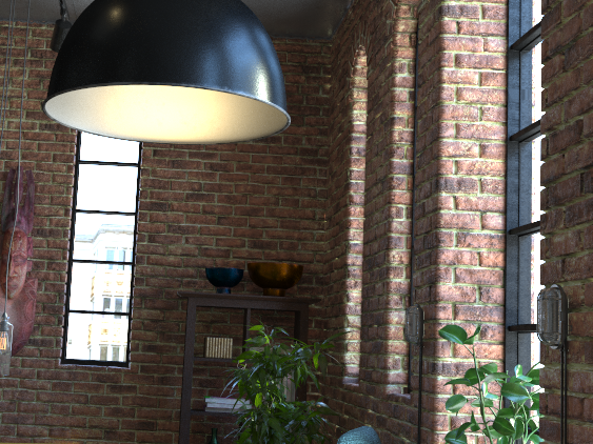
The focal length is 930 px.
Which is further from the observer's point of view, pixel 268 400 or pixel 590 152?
pixel 268 400

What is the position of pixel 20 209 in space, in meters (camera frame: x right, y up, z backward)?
(-1.64, 0.07, -5.39)

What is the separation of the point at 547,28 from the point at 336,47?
323cm

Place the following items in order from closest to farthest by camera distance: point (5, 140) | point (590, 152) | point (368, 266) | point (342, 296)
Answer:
1. point (590, 152)
2. point (368, 266)
3. point (342, 296)
4. point (5, 140)

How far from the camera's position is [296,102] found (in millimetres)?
5808

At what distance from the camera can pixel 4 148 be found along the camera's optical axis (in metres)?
5.51

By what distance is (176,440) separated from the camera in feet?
17.9

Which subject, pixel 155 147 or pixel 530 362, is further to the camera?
pixel 155 147

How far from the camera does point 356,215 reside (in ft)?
16.6

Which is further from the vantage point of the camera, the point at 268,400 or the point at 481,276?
the point at 268,400

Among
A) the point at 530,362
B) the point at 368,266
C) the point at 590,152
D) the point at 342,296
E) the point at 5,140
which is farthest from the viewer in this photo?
the point at 5,140

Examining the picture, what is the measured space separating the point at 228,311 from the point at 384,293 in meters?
1.68

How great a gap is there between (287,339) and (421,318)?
7.27 ft

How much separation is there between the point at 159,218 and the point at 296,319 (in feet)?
3.37

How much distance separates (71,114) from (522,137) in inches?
73.7

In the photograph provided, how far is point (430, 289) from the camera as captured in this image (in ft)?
11.3

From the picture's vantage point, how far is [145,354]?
5484mm

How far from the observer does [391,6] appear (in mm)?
4288

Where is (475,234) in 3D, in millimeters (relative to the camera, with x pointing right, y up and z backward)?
(635, -43, -3425)

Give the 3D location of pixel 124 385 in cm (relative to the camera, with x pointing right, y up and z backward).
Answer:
(-102, -97, -544)

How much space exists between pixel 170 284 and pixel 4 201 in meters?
1.11

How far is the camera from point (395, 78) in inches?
166

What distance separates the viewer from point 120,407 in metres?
5.42
